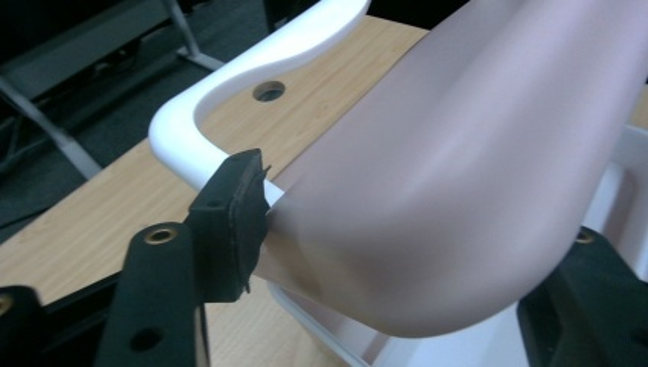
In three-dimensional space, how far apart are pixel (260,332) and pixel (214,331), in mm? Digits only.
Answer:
42
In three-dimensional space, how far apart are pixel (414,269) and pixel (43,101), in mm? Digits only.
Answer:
2267
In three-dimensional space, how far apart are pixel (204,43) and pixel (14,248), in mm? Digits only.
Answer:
2016
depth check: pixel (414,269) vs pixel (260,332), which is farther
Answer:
pixel (260,332)
